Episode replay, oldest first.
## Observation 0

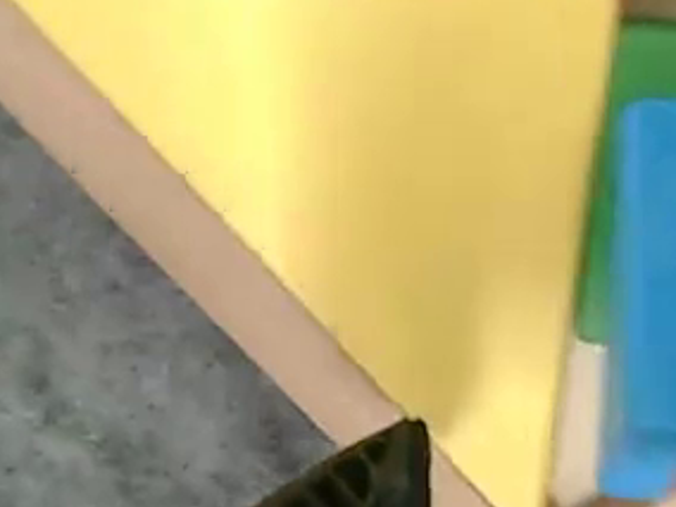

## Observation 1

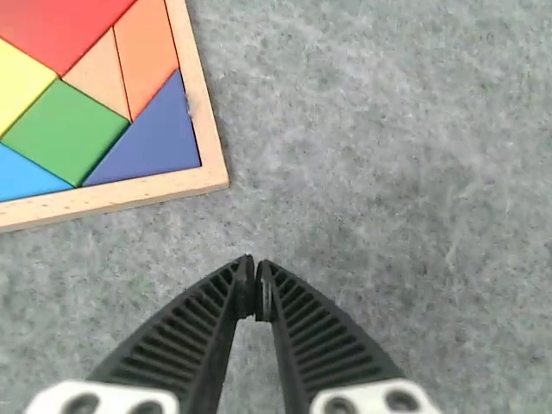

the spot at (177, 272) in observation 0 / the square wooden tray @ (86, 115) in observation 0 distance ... 20 millimeters.
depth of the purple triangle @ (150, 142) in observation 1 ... 171 millimeters.
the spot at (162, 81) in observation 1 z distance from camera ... 179 millimeters.
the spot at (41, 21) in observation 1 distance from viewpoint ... 174 millimeters.
